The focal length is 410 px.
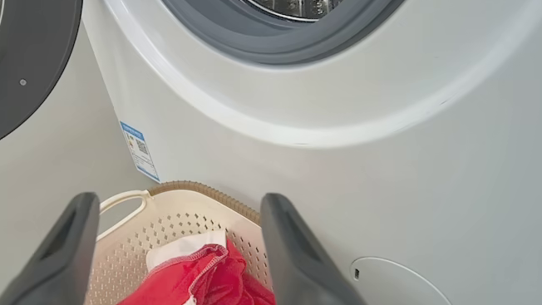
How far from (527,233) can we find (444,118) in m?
0.099

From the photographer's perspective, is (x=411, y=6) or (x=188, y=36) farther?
(x=188, y=36)

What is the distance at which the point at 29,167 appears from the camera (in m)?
0.810

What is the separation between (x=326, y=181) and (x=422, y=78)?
0.449 feet

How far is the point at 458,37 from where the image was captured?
294mm

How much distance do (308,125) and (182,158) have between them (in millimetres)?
237

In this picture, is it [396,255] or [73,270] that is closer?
[73,270]

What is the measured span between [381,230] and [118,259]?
31.4 centimetres

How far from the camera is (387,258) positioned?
42.8cm

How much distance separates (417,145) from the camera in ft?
1.105

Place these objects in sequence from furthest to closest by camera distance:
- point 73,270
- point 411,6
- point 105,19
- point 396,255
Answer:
point 105,19, point 396,255, point 411,6, point 73,270

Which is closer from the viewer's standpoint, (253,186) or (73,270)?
(73,270)

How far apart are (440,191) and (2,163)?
88.0 cm

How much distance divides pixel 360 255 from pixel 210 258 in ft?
0.505

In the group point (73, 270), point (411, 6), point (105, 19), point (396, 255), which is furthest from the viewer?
point (105, 19)

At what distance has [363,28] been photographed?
33.2 centimetres

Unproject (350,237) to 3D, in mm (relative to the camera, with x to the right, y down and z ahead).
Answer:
(78, 87, 445)

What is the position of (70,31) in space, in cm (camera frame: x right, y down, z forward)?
(-24.0, -15.0, 46.1)

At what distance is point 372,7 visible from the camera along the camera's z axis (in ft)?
1.045

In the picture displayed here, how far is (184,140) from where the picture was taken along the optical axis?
553 mm

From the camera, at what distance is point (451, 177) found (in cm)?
33.4

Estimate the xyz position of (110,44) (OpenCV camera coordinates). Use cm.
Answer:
(-21.9, -15.1, 53.7)

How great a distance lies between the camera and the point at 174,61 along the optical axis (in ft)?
1.616
